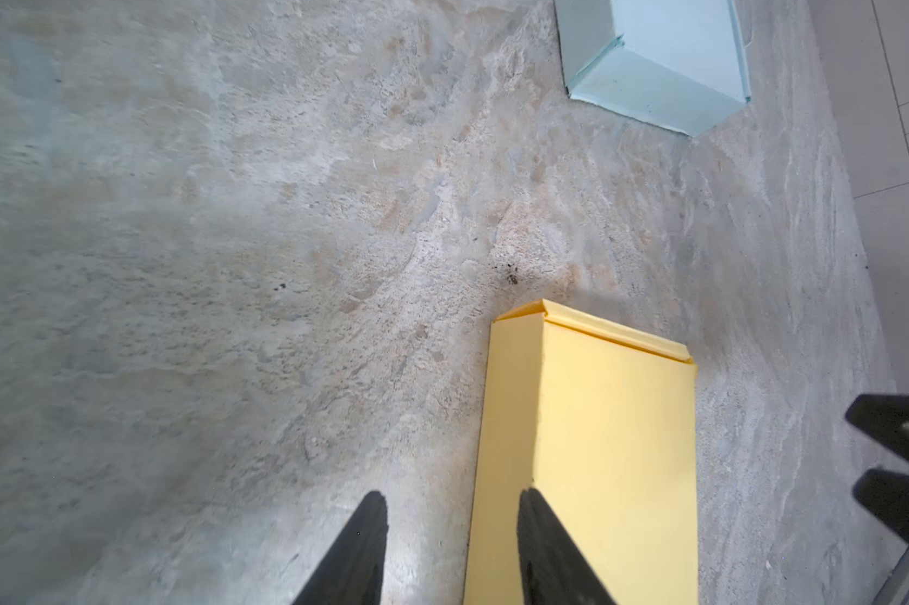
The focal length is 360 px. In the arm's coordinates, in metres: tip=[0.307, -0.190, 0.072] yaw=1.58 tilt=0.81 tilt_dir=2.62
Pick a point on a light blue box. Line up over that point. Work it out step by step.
Light blue box: at (652, 51)
Spot straight below the gripper: (372, 462)
Gap right in the image ≈ 0.151 m
Gap up in the image ≈ 0.214 m
Image right, in the arm's axes = (cos(yaw), sin(yaw)) = (cos(1.58), sin(1.58)) = (-0.009, 1.000)
Image up, in the arm's axes = (-sin(yaw), cos(yaw)) = (-1.000, -0.009)
Move = gap right * image right + gap up * image up = 0.151 * (-0.009, 1.000) + 0.214 * (-1.000, -0.009) = (-0.215, 0.149) m
New position = tip + move = (0.307, -0.190) + (-0.215, 0.149) = (0.092, -0.041) m
Distance to move = sqrt((-0.215)^2 + 0.149^2) = 0.262 m
Lined up before moving (within 0.02 m)? 0.262 >= 0.02, so no
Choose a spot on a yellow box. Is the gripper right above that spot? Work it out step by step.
Yellow box: at (587, 427)
Spot straight below the gripper: (372, 462)
Gap right in the image ≈ 0.078 m
Gap up in the image ≈ 0.012 m
Image right, in the arm's axes = (cos(yaw), sin(yaw)) = (cos(1.58), sin(1.58)) = (-0.009, 1.000)
Image up, in the arm's axes = (-sin(yaw), cos(yaw)) = (-1.000, -0.009)
Move = gap right * image right + gap up * image up = 0.078 * (-0.009, 1.000) + 0.012 * (-1.000, -0.009) = (-0.013, 0.078) m
New position = tip + move = (0.307, -0.190) + (-0.013, 0.078) = (0.294, -0.112) m
Distance to move = sqrt((-0.013)^2 + 0.078^2) = 0.079 m
Lined up (within 0.02 m)? 0.079 >= 0.02, so no
